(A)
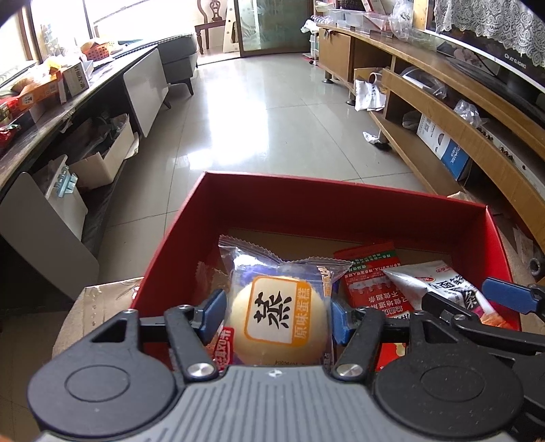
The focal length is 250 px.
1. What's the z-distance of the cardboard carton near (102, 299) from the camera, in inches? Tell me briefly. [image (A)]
About 8.7 in.
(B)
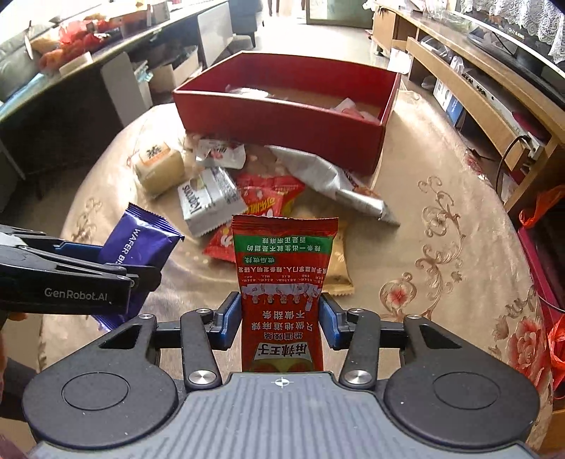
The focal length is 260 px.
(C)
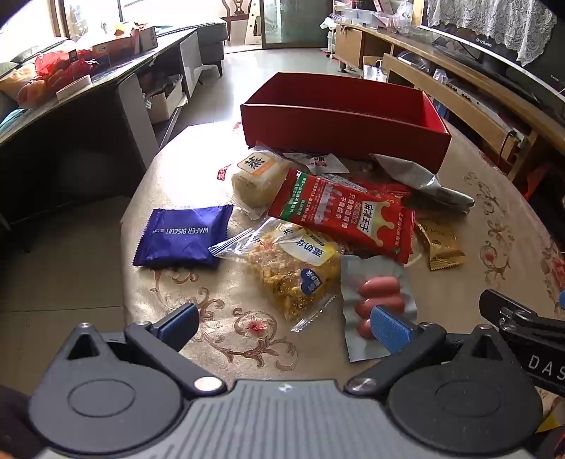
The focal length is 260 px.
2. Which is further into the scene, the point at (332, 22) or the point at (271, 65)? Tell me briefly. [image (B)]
the point at (332, 22)
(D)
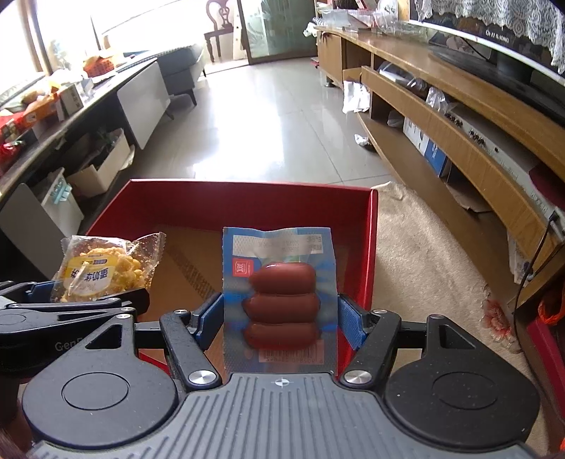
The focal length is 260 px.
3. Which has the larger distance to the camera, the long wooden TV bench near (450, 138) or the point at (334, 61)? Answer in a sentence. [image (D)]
The point at (334, 61) is deeper.
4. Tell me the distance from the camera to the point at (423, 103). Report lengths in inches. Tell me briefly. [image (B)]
Somewhere near 14.5 in.
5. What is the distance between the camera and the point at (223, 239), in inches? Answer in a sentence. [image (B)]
The depth is 9.4 in.
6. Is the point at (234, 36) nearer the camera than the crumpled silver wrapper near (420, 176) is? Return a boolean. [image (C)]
false
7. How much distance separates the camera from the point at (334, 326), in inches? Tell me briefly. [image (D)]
5.1 in or so.
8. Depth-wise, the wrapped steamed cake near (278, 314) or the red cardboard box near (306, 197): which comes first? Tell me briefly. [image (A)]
Closer: the wrapped steamed cake
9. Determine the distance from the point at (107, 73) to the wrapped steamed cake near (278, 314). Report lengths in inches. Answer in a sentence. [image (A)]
They're about 35.9 in apart.
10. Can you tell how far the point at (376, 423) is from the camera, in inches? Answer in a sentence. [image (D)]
I'd estimate 1.6 in.
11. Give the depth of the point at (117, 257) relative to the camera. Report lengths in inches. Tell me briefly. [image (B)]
Looks like 7.1 in.
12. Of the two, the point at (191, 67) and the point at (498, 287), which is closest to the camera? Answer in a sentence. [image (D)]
The point at (498, 287) is closer.
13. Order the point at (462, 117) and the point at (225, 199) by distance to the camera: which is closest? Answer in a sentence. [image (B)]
That would be the point at (225, 199).
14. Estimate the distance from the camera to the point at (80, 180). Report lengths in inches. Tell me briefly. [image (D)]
Maybe 23.7 in.
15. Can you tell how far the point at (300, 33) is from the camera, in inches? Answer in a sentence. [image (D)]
Its depth is about 74.9 in.
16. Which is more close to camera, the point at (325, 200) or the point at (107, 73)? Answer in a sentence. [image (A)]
The point at (325, 200) is in front.
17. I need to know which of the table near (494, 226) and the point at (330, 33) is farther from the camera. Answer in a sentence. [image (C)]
The point at (330, 33) is further.
